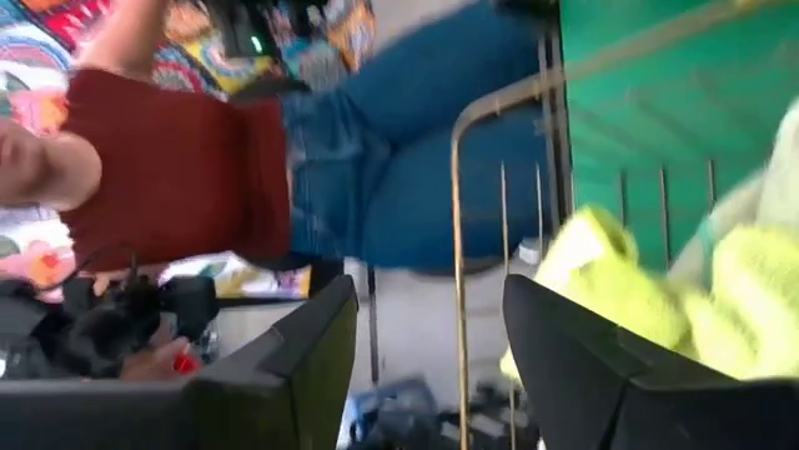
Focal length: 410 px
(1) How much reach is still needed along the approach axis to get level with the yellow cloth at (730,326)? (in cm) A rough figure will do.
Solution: About 4 centimeters along the axis.
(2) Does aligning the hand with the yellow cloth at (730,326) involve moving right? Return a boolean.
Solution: true
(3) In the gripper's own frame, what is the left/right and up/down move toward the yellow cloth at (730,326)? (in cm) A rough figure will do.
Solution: Move 12 centimeters right and 4 centimeters down.
